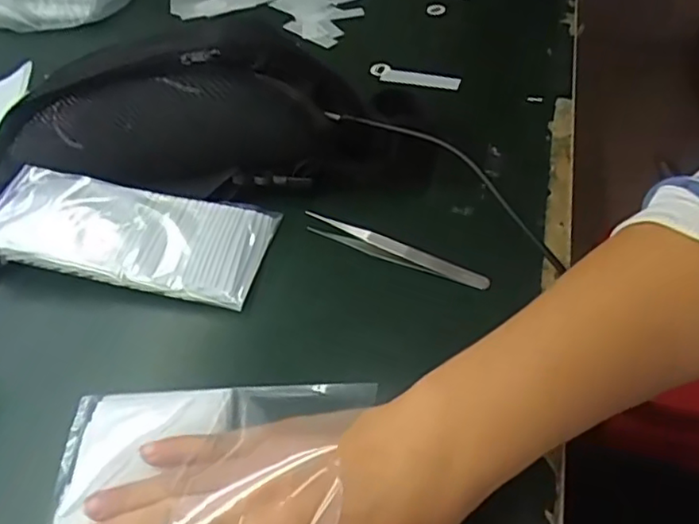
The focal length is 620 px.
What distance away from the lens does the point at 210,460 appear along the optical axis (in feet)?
0.95

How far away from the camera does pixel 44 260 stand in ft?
1.35

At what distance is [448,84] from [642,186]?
1292mm

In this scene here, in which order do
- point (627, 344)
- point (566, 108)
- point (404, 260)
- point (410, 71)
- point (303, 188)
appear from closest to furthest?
1. point (627, 344)
2. point (404, 260)
3. point (303, 188)
4. point (566, 108)
5. point (410, 71)

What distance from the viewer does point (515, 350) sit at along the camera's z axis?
10.77 inches

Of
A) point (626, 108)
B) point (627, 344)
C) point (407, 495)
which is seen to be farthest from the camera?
point (626, 108)

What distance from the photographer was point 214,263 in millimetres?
408

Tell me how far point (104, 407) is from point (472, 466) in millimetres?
206

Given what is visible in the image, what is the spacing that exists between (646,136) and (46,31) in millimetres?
1380

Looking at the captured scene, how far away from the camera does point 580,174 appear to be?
1606 millimetres

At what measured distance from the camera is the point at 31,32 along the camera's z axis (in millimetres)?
660

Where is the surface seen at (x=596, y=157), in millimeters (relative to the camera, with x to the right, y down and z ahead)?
(638, -269, 1592)

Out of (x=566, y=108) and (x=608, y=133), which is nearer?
(x=566, y=108)

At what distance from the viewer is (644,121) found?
1.52m

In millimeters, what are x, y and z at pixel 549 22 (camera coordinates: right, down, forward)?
(193, -231, 600)

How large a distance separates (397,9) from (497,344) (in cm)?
47.0

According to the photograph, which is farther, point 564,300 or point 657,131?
point 657,131

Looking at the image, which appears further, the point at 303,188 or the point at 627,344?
the point at 303,188

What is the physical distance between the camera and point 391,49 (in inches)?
23.97

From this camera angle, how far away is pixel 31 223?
1.400 ft

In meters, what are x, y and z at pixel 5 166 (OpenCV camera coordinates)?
(-0.263, -0.073, 0.490)

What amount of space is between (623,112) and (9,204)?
1442mm

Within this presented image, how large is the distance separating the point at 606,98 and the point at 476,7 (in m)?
0.99
